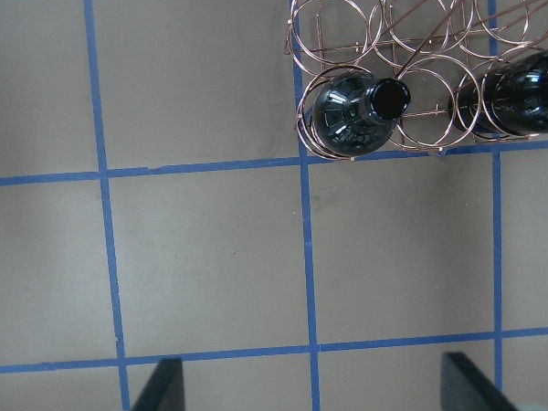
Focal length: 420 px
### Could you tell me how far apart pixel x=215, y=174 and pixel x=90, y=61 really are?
19.8 centimeters

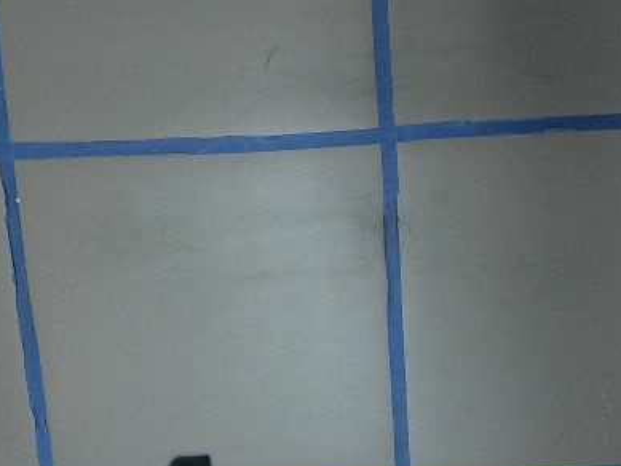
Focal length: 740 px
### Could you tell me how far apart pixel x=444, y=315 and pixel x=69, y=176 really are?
25.6 centimeters

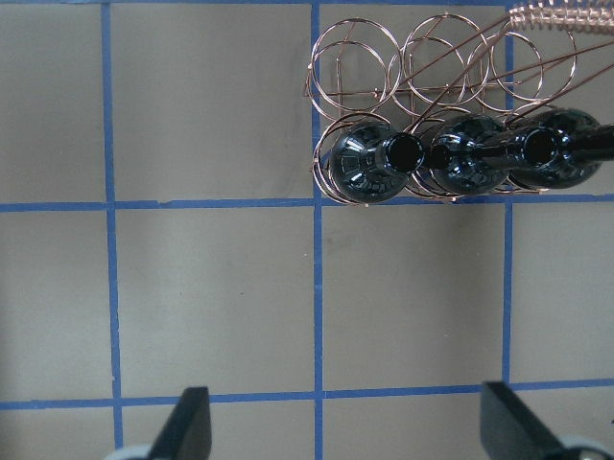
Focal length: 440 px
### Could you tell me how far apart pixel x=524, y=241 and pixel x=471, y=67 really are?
22.3 centimeters

